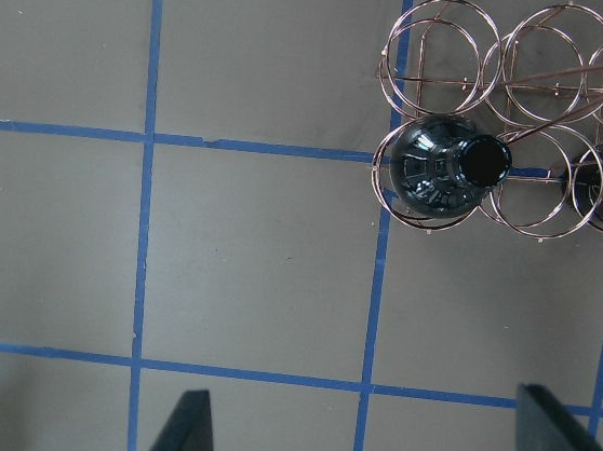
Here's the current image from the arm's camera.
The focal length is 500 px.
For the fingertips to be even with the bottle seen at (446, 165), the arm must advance 115 mm.
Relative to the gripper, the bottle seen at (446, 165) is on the right.
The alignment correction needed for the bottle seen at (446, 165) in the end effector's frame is 54 mm right and 74 mm up.
